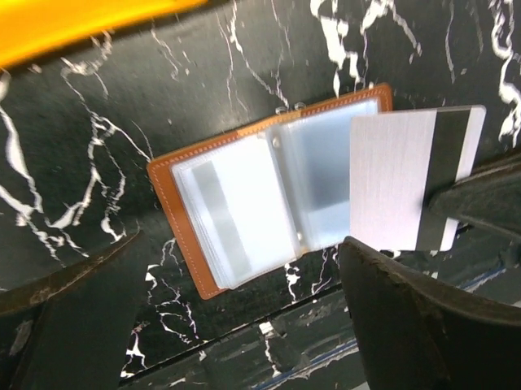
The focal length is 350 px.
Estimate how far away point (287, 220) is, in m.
0.239
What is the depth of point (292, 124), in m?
0.217
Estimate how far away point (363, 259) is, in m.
0.120
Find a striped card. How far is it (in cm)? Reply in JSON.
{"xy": [412, 150], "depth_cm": 16.2}
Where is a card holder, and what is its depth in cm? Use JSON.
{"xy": [251, 186], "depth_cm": 22.3}
